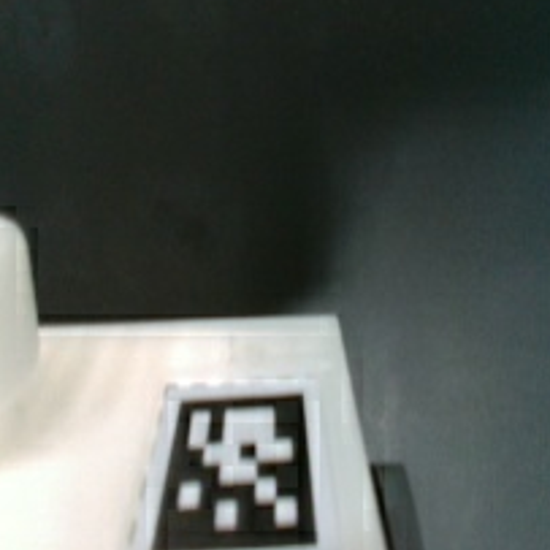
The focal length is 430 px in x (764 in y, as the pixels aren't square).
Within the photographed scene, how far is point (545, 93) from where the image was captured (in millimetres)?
99

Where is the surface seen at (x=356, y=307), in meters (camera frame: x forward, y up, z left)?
(0.107, -0.005, -0.020)

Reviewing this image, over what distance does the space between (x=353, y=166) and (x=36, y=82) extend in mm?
72

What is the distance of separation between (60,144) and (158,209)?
0.02 metres

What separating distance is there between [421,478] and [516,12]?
0.07 m

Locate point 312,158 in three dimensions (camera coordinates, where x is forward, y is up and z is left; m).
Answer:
(0.100, 0.015, -0.009)

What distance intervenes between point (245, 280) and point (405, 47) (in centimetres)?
4.8

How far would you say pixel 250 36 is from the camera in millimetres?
94

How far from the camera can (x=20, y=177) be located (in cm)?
9.8

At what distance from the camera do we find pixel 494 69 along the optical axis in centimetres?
9.7

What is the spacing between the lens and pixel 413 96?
98 mm

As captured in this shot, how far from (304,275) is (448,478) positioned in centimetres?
5.3

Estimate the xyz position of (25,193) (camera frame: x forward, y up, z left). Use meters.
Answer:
(0.099, 0.010, 0.057)

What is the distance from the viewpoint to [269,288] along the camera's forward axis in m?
0.10

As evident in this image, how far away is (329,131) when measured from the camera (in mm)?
99

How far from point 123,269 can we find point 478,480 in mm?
99

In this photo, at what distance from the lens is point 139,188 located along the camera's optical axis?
0.10 metres

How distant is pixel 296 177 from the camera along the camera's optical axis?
100mm
